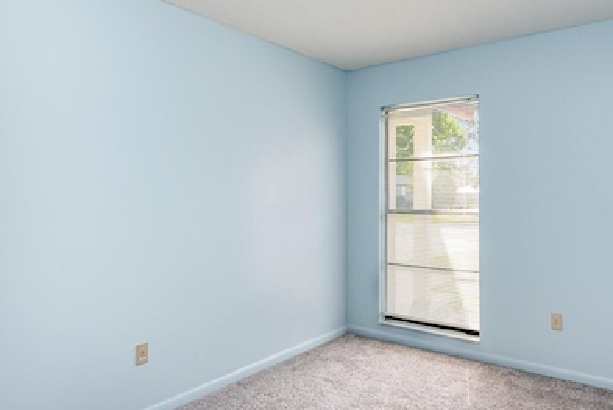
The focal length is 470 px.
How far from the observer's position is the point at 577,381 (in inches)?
120

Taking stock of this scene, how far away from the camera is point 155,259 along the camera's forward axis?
9.49 feet

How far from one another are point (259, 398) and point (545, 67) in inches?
116

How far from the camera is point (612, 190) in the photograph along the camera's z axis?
9.45ft

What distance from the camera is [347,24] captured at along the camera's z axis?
312 centimetres

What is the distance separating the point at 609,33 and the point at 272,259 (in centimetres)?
284

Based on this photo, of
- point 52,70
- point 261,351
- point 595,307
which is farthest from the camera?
point 261,351

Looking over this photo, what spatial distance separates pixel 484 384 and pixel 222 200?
2.17 meters

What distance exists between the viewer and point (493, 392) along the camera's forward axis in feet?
9.78

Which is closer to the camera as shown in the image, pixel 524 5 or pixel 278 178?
pixel 524 5

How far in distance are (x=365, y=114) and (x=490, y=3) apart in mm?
1647

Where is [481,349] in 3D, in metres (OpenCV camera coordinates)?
(1.35, 1.11, 3.53)

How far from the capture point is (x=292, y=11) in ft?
9.71

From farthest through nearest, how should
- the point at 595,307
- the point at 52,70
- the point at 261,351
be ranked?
1. the point at 261,351
2. the point at 595,307
3. the point at 52,70

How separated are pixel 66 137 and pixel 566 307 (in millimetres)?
3242

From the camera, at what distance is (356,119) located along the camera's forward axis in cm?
425

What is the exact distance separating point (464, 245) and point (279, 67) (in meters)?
2.04

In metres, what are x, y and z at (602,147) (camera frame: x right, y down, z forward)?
(1.98, -0.38, 2.91)

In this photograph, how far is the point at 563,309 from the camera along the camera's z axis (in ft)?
10.2

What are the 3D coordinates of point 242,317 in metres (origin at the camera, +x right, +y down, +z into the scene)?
(-0.43, 0.78, 3.41)

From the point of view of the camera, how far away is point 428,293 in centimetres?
394

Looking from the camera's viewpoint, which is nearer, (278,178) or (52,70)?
(52,70)

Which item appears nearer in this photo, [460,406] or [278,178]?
[460,406]
